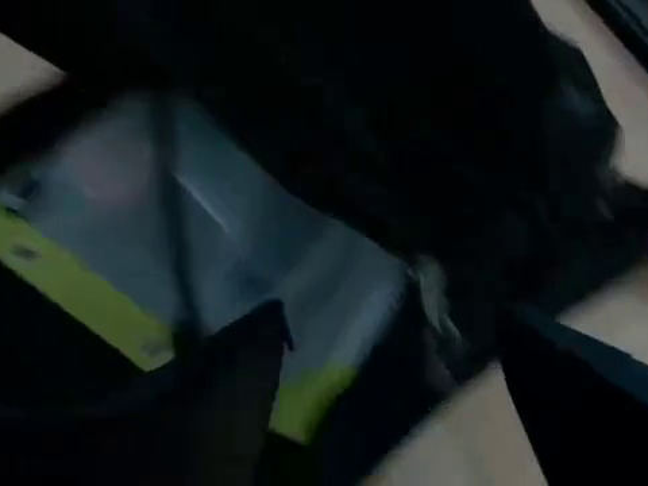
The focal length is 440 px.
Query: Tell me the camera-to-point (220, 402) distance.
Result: 6.8 centimetres
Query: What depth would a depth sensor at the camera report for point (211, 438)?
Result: 6.5 centimetres
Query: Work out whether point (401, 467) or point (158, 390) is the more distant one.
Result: point (401, 467)
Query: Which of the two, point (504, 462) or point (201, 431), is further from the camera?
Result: point (504, 462)
